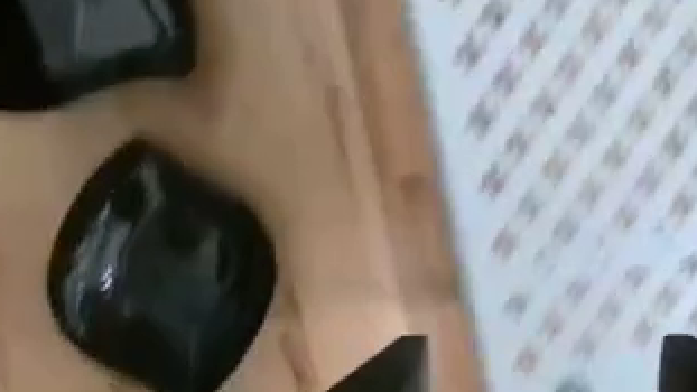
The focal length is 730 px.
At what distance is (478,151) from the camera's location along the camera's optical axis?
18.2 cm

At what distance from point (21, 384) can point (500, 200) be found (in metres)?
0.17

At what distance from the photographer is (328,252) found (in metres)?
0.22

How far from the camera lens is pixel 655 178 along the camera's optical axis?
0.593 ft

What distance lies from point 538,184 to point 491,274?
0.03m

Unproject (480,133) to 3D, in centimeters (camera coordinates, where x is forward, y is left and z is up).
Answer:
(18.2, -3.4, 1.6)

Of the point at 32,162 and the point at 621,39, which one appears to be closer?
the point at 621,39

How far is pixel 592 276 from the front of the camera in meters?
0.18

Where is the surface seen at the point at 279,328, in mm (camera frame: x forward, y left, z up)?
(225, 20, -40)

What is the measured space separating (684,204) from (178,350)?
0.15m

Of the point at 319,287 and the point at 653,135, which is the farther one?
the point at 319,287

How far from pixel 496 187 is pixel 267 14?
0.08 m

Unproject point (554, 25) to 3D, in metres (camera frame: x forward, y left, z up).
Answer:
(0.177, -0.051, 0.043)

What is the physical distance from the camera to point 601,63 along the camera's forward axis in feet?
0.58

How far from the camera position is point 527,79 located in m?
0.18

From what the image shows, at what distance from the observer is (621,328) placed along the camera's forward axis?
7.34 inches

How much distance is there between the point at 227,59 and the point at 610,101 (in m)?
0.11

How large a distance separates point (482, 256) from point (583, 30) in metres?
0.06

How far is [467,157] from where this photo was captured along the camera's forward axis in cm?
18.2

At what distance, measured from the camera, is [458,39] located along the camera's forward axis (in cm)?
17.9
